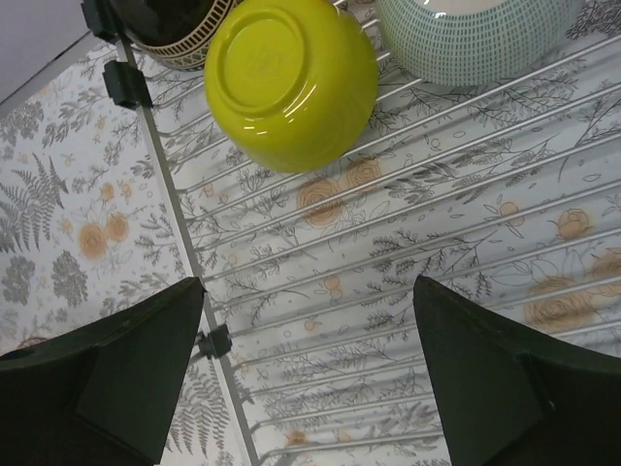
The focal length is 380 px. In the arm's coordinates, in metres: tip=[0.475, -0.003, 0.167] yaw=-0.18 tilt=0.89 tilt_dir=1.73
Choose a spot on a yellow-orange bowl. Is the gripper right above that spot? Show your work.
Yellow-orange bowl: pixel (292, 65)
Spot straight below the gripper: (383, 255)
Offset right in the image: about -0.030 m
Offset up in the image: about 0.108 m
Image right, in the arm's axes = (cos(yaw), sin(yaw)) = (cos(-0.18), sin(-0.18)) = (0.984, -0.179)
Image up, in the arm's axes = (-sin(yaw), cos(yaw)) = (0.179, 0.984)
Move = offset right * image right + offset up * image up = -0.030 * (0.984, -0.179) + 0.108 * (0.179, 0.984) = (-0.010, 0.112) m
Goal = tip + move = (0.475, -0.003) + (-0.010, 0.112) = (0.465, 0.109) m
Length of the move = sqrt((-0.010)^2 + 0.112^2) = 0.112 m
Lined up (within 0.02 m)? 0.112 >= 0.02, so no
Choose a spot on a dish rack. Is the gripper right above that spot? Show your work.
Dish rack: pixel (495, 177)
Spot straight below the gripper: (383, 255)
Offset right in the image: about 0.073 m
Offset up in the image: about 0.052 m
Image right, in the arm's axes = (cos(yaw), sin(yaw)) = (cos(-0.18), sin(-0.18)) = (0.984, -0.179)
Image up, in the arm's axes = (-sin(yaw), cos(yaw)) = (0.179, 0.984)
Move = offset right * image right + offset up * image up = 0.073 * (0.984, -0.179) + 0.052 * (0.179, 0.984) = (0.081, 0.038) m
Goal = tip + move = (0.475, -0.003) + (0.081, 0.038) = (0.556, 0.035) m
Length of the move = sqrt(0.081^2 + 0.038^2) = 0.089 m
Lined up (within 0.02 m)? 0.089 >= 0.02, so no
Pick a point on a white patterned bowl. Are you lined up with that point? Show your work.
White patterned bowl: pixel (451, 43)
Spot straight below the gripper: (383, 255)
Offset right in the image: about 0.049 m
Offset up in the image: about 0.115 m
Image right, in the arm's axes = (cos(yaw), sin(yaw)) = (cos(-0.18), sin(-0.18)) = (0.984, -0.179)
Image up, in the arm's axes = (-sin(yaw), cos(yaw)) = (0.179, 0.984)
Move = offset right * image right + offset up * image up = 0.049 * (0.984, -0.179) + 0.115 * (0.179, 0.984) = (0.069, 0.104) m
Goal = tip + move = (0.475, -0.003) + (0.069, 0.104) = (0.544, 0.101) m
Length of the move = sqrt(0.069^2 + 0.104^2) = 0.125 m
Lined up (within 0.02 m)? 0.125 >= 0.02, so no
